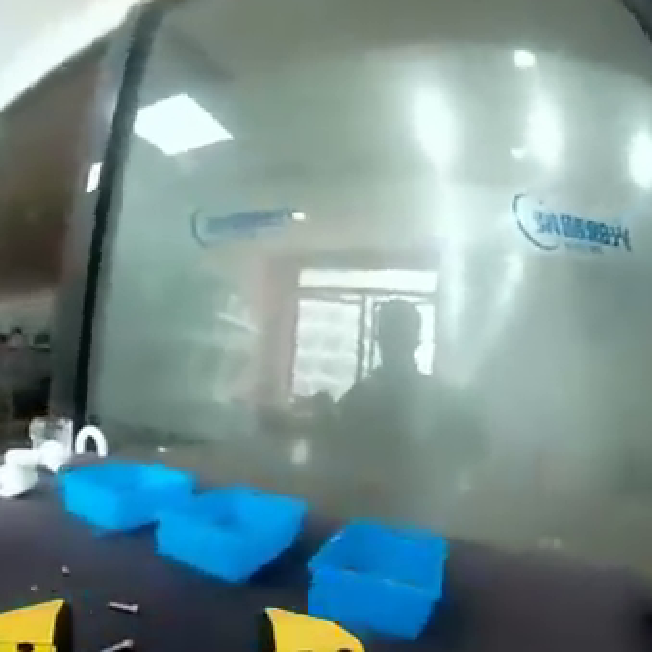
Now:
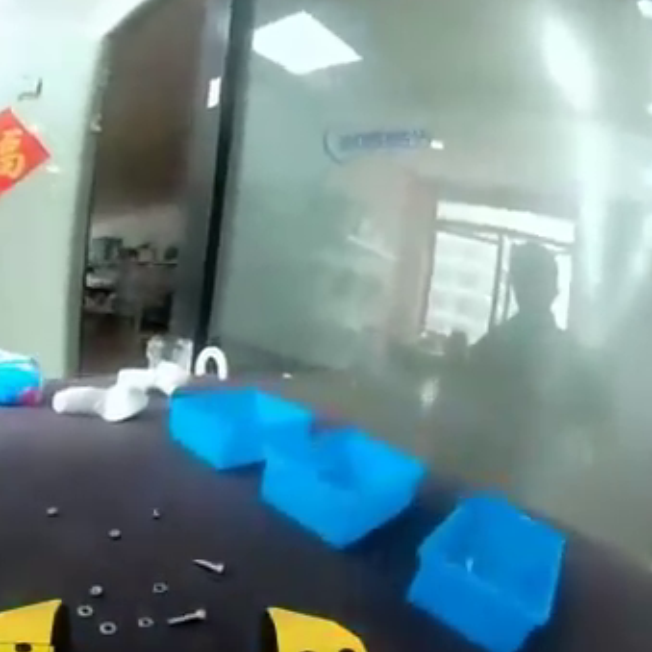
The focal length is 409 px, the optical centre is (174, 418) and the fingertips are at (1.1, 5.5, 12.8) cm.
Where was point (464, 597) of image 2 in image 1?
[361, 594]
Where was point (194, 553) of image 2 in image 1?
[108, 599]
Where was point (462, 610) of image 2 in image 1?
[362, 605]
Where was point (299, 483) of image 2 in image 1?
[191, 533]
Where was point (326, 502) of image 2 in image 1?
[218, 546]
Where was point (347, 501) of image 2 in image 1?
[237, 542]
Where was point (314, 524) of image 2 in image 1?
[210, 566]
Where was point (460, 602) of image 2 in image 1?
[359, 599]
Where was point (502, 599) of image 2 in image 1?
[398, 588]
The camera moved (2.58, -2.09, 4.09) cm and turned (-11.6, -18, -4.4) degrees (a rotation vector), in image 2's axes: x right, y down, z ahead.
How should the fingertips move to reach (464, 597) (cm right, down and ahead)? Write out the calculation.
In image 1: (361, 594)
Lens distortion: too large to triangulate
Estimated depth ≈ 22.0 cm
Right of the camera ≈ 20.9 cm
Down from the camera ≈ 12.9 cm
From the fingertips = (right, down, depth) - fingertips = (20.9, 12.9, 22.0) - (1.1, 5.5, 12.8) = (19.8, 7.4, 9.2) cm
Between the fingers? no
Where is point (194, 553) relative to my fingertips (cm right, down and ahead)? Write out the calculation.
In image 1: (108, 599)
Lens distortion: too large to triangulate
Estimated depth ≈ 31.4 cm
Right of the camera ≈ 1.5 cm
Down from the camera ≈ 10.8 cm
From the fingertips = (right, down, depth) - fingertips = (1.5, 10.8, 31.4) - (1.1, 5.5, 12.8) = (0.4, 5.3, 18.6) cm
Between the fingers? no
